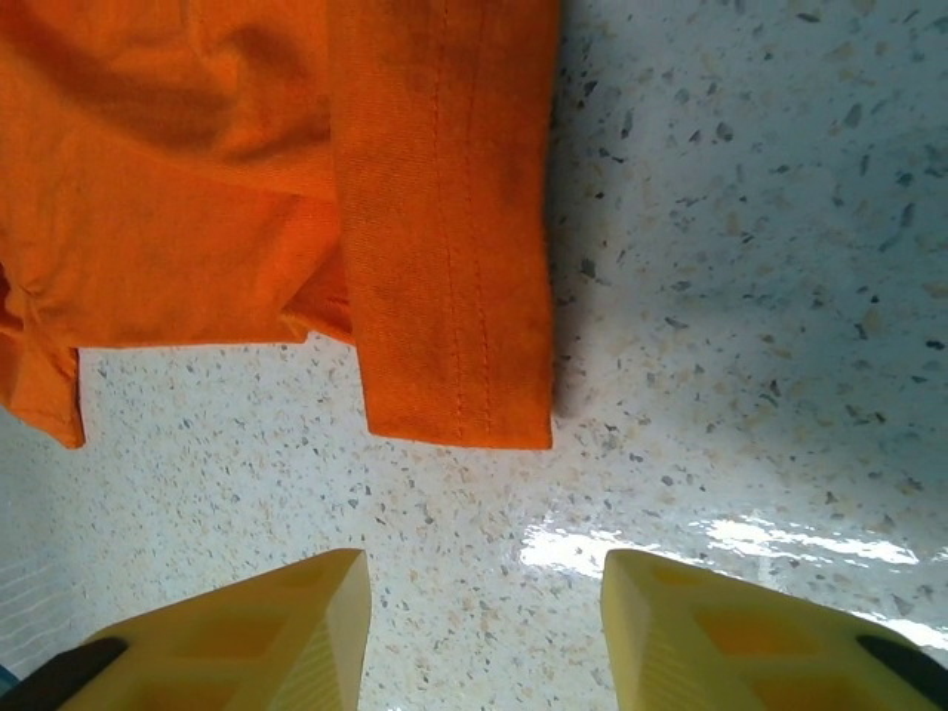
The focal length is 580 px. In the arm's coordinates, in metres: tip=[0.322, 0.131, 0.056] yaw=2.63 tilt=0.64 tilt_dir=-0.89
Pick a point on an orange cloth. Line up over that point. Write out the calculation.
Orange cloth: at (231, 171)
Where the gripper would land: (601, 475)
Gap right in the image: about -0.100 m
Gap up in the image: about 0.070 m
Image right, in the arm's axes = (cos(yaw), sin(yaw)) = (cos(2.63), sin(2.63)) = (-0.872, 0.490)
Image up, in the arm's axes = (-sin(yaw), cos(yaw)) = (-0.490, -0.872)
Move = gap right * image right + gap up * image up = -0.100 * (-0.872, 0.490) + 0.070 * (-0.490, -0.872) = (0.053, -0.110) m
Goal = tip + move = (0.322, 0.131) + (0.053, -0.110) = (0.375, 0.021) m
Length of the move = sqrt(0.053^2 + (-0.110)^2) = 0.122 m
Lined up before the move (within 0.02 m)? 0.122 >= 0.02, so no
